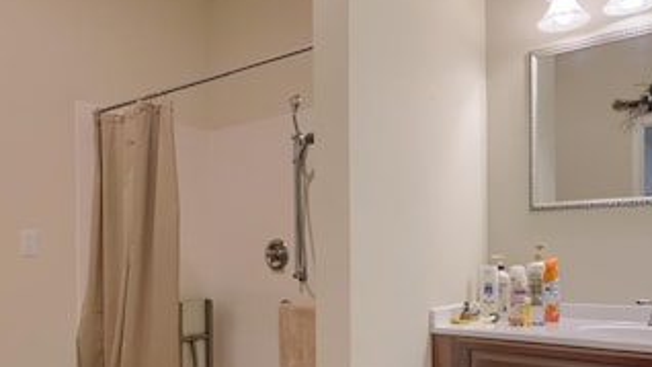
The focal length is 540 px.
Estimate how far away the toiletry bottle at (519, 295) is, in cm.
189.0
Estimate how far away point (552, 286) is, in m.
1.96
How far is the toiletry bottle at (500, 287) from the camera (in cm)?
202.7
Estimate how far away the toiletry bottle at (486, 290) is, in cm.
204.9
